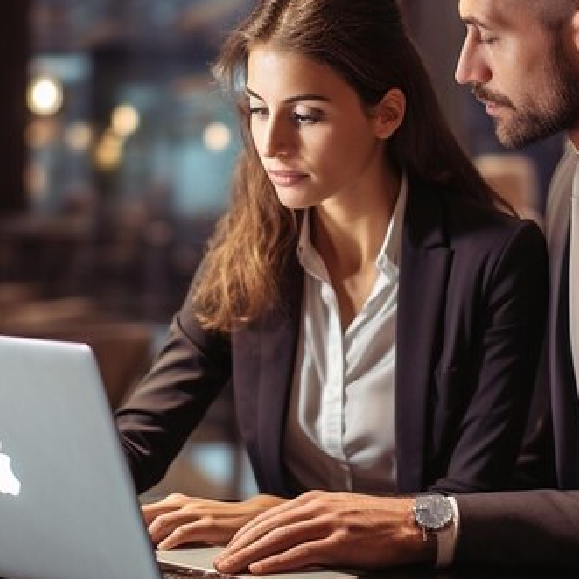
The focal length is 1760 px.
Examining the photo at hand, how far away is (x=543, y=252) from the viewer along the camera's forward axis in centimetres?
256

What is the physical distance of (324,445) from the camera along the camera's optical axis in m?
2.59

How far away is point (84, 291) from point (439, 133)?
7423 mm

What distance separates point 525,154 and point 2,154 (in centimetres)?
306

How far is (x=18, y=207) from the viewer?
10112mm

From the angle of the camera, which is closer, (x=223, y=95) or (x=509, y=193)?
(x=223, y=95)

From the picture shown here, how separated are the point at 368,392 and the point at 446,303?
18cm

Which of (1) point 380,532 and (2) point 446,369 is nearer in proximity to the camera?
(1) point 380,532

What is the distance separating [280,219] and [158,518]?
66cm

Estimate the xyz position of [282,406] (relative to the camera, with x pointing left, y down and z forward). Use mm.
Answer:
(10, 169, 2564)

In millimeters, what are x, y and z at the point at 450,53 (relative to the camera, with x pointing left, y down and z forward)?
(-690, -1011, 7492)

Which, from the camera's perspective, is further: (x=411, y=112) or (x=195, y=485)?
(x=195, y=485)

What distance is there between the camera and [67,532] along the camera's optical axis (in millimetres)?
1813

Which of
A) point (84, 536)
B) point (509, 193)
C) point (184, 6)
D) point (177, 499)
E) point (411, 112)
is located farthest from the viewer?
point (184, 6)

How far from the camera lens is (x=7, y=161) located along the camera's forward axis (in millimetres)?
9942

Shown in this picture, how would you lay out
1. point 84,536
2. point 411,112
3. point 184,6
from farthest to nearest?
point 184,6
point 411,112
point 84,536

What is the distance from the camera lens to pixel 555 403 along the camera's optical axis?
2.48 m

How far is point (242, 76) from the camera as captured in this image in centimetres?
273

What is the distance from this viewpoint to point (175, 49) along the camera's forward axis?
9790mm

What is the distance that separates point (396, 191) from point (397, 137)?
0.27ft

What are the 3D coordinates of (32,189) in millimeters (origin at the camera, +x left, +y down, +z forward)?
(1452, -563, 9948)

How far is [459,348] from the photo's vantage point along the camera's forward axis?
251cm

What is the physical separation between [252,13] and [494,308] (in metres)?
0.58
